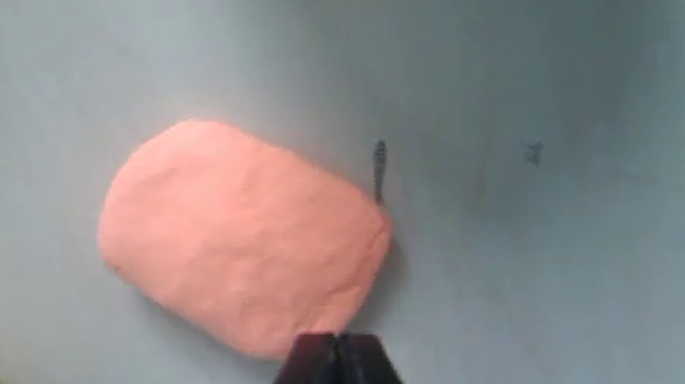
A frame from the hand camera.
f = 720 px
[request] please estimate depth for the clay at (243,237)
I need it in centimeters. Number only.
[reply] 13.9
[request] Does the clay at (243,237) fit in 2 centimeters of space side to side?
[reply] No.
